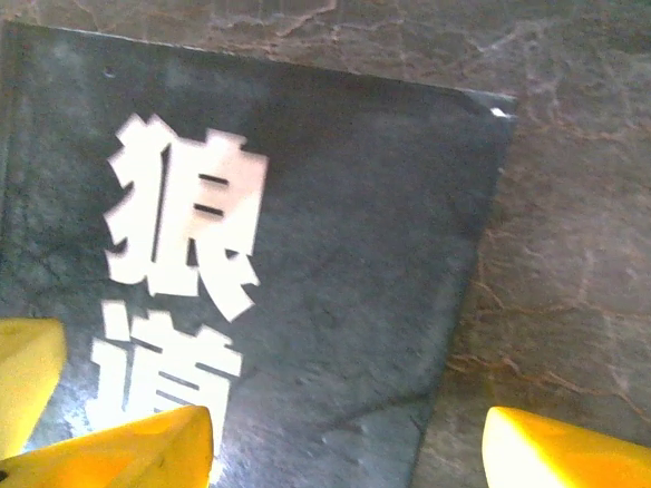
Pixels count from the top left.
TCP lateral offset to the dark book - Left: 25 millimeters.
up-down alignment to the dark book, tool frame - Up: 33 millimeters.
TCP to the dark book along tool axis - 29 millimeters.
